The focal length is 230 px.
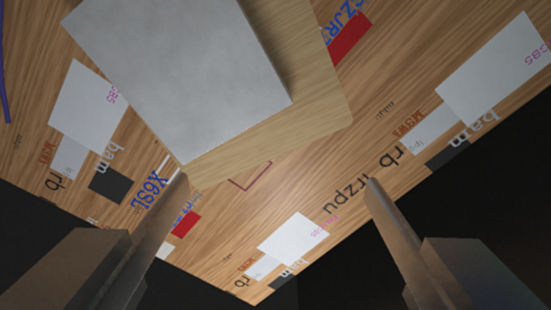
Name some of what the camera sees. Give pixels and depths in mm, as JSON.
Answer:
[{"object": "box", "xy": [182, 66], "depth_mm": 264}]

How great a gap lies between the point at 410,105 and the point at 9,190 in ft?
7.156

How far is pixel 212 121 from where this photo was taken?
292 mm

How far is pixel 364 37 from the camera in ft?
0.898

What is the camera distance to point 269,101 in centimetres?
27.9

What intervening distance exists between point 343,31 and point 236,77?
0.137 metres

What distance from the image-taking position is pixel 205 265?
18.00 inches

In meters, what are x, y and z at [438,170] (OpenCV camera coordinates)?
(0.365, 0.036, 0.519)

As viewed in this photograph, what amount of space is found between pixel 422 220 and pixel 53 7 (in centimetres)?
67.1

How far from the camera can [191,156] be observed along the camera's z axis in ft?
1.033

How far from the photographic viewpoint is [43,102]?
1.040ft

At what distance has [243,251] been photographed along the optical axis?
1.434ft

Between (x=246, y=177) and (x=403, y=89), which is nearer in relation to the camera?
(x=403, y=89)

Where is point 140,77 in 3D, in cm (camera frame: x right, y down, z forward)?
(-15.7, -9.0, 27.0)

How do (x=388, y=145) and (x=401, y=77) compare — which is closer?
(x=401, y=77)

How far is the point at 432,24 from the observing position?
267 mm

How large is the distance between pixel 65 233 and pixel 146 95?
1.953 meters
